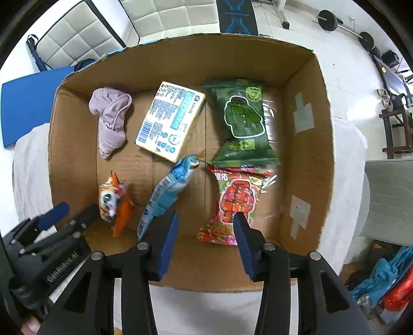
In the actual world, the yellow tissue pack at (170, 121) is how far from the blue packet at (164, 196) in inches?

Somewhere around 4.5 inches.

Which is nearest the camera out of the red snack bag at (237, 201) and the open cardboard box at (307, 144)?

Closer: the open cardboard box

What distance separates the open cardboard box at (307, 144) from the spot at pixel (146, 140) in inches?

Estimated: 9.3 inches.

Depth estimate for the green snack bag at (242, 124), please. Report lengths in inches.

Close to 8.6 inches.

Tell me how far into the scene the spot at pixel (150, 54) sits, measured from the camera. Report lengths in inches.

About 6.3 inches.

Identify the one closer to the camera: the yellow tissue pack at (170, 121) or the spot at pixel (188, 184).

I'd say the yellow tissue pack at (170, 121).

Compute the norm of the vector from the spot at pixel (278, 282) to the crumpled lilac cloth at (110, 119). Report lengths in inches.

Somewhere around 11.6 inches.

